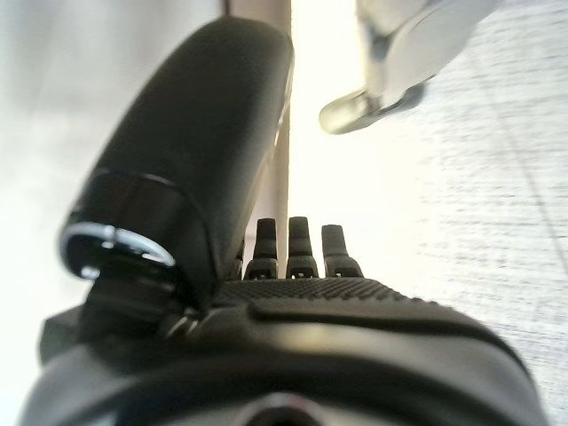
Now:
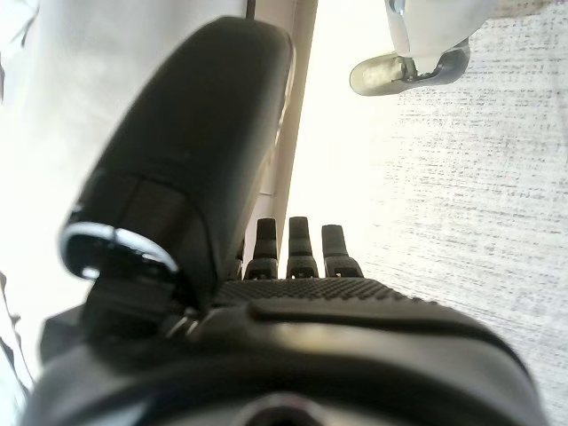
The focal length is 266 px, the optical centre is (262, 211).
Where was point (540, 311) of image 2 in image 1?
[561, 319]
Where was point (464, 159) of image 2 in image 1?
[459, 174]
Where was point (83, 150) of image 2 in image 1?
[50, 220]
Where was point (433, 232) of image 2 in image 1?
[441, 251]
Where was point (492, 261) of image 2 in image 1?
[505, 273]
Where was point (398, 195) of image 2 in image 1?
[398, 217]
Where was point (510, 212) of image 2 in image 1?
[515, 222]
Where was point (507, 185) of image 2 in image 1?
[506, 195]
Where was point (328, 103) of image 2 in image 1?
[311, 132]
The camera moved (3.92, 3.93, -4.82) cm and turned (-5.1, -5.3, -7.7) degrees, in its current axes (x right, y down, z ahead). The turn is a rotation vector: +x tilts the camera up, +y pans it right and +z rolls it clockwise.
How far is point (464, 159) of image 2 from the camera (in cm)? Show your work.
Same point in image 1: (459, 174)
Lens distortion: small
With the camera's turn undone = (459, 174) rotated by (5.1, 5.3, 7.7) degrees = (508, 177)
Parallax in x = 508 - 464 = 44 px
Pixels from centre = 508 - 262 = 246 px
Depth = (focal length * move right - pixels from centre * move ahead) / parallax = (266 * 3.92 - 246 * (-4.82)) / 44 = (1042.72 - (-1185.72)) / 44 = 2228.44 / 44 = 50.6 cm
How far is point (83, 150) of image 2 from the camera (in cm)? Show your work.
Same point in image 1: (50, 220)
Lens distortion: small
With the camera's turn undone = (50, 220) rotated by (5.1, 5.3, 7.7) degrees = (89, 171)
Parallax in y = 171 - 150 = 21 px
Pixels from centre = 171 - 211 = -40 px
Depth = (focal length * move down - pixels from centre * move ahead) / parallax = (266 * 3.93 - (-40) * (-4.82)) / 21 = (1045.38 - 192.8) / 21 = 852.58 / 21 = 40.6 cm
